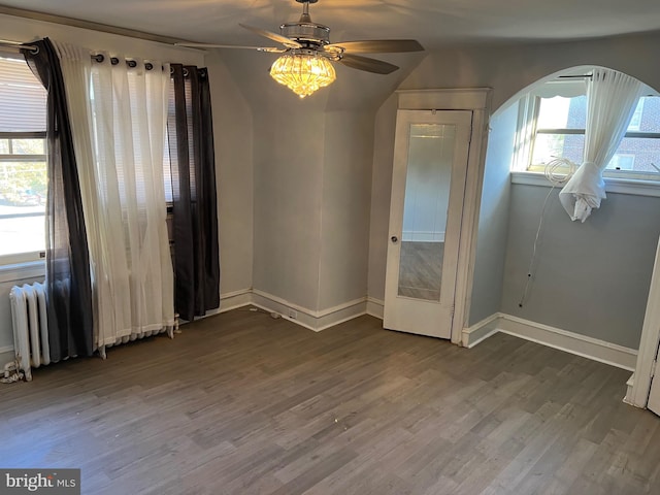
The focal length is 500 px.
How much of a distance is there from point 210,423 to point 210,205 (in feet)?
6.58

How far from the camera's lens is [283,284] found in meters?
4.90

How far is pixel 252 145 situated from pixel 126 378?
2408 millimetres

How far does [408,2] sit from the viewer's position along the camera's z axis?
2.56 m

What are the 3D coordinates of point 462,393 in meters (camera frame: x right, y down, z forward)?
(0.95, 1.05, 3.61)

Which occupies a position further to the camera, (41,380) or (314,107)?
(314,107)

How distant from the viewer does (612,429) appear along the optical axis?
3.24 m

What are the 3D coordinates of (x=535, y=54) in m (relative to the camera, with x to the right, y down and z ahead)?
(1.52, -1.42, 3.69)

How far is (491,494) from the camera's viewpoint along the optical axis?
8.59ft

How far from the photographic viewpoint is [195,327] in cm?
459

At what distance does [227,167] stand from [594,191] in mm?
3163

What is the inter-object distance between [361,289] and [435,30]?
2588 mm

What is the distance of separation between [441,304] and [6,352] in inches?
135

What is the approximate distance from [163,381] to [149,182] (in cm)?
155

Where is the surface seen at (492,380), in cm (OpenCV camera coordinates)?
(124, 101, 383)

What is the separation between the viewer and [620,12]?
2672 millimetres

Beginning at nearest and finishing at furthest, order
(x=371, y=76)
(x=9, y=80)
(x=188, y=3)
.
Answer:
(x=188, y=3) → (x=9, y=80) → (x=371, y=76)

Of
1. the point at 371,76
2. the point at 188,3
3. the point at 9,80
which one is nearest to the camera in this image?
the point at 188,3

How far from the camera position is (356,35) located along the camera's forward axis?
3318 millimetres

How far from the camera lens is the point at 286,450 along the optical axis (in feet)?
9.57

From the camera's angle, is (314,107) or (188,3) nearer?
(188,3)

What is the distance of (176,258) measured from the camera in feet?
14.5

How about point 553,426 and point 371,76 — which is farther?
point 371,76
